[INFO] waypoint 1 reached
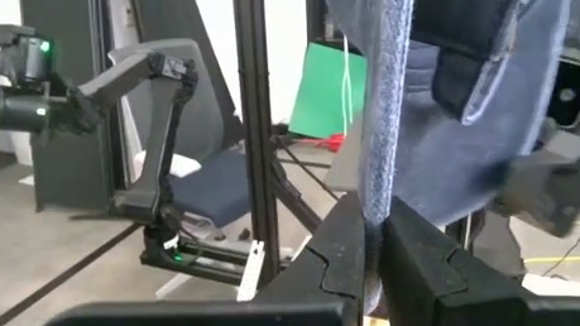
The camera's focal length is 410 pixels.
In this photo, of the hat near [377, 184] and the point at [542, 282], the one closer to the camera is the hat near [377, 184].
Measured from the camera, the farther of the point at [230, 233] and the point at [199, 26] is the point at [199, 26].
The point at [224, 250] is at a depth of 0.86 metres.
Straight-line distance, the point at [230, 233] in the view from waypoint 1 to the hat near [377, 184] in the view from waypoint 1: 1.74 metres.
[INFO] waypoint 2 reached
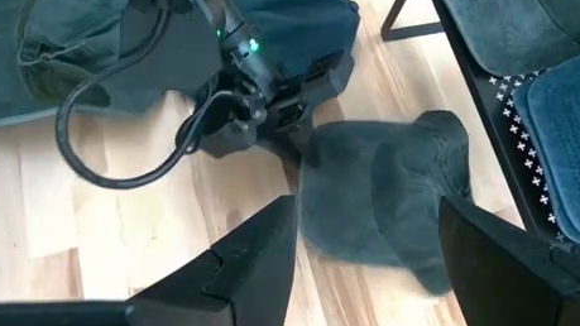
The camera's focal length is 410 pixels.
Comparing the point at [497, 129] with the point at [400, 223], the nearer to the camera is the point at [497, 129].
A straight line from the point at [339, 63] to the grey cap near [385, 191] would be 0.15 metres long.
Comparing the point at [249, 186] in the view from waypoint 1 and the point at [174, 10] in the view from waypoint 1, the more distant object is the point at [174, 10] in the view from waypoint 1.
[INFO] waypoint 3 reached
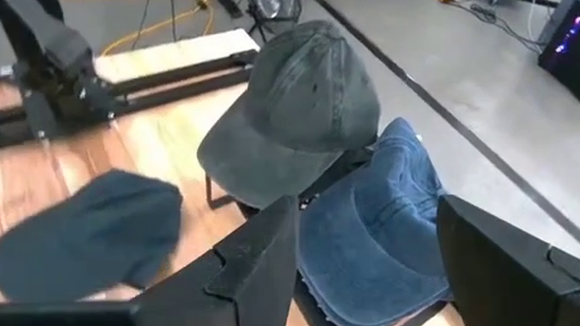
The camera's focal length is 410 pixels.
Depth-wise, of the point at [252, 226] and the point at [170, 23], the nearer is the point at [252, 226].
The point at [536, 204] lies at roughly 1.78 metres from the camera.
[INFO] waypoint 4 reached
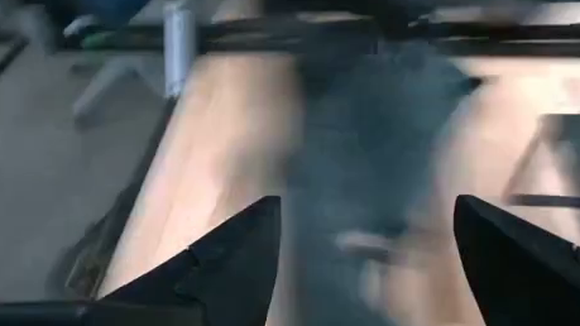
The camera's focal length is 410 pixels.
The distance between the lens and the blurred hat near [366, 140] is 0.57 metres.
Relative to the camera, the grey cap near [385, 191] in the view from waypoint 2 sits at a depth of 0.42 metres.
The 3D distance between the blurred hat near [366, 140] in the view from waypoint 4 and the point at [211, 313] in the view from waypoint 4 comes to 0.52 metres.
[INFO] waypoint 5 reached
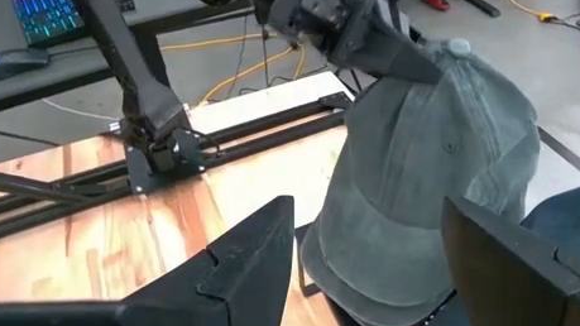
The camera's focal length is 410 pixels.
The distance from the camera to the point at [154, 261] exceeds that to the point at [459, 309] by 0.31 metres.
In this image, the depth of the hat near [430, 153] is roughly 0.32 metres.
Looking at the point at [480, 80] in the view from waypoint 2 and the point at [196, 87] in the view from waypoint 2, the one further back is the point at [480, 80] in the view from waypoint 2.
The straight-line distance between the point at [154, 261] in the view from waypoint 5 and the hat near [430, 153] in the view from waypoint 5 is 0.48 metres.
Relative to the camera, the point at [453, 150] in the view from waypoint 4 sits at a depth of 0.55 metres.
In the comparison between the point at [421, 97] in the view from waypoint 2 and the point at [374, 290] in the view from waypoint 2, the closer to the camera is the point at [374, 290] in the view from waypoint 2.
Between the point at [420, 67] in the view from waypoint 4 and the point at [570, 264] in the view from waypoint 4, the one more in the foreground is the point at [570, 264] in the view from waypoint 4.
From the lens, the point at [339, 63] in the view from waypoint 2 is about 0.34 metres away.
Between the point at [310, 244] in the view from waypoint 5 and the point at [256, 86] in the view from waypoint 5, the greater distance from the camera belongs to the point at [256, 86] in the view from waypoint 5.
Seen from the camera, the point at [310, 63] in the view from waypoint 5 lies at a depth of 2.51 metres.
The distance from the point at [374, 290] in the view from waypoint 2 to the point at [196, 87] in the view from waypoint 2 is 0.29 metres.
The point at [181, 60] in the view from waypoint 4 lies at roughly 0.70 metres from the camera.
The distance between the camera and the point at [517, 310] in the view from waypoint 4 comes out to 0.07 metres.
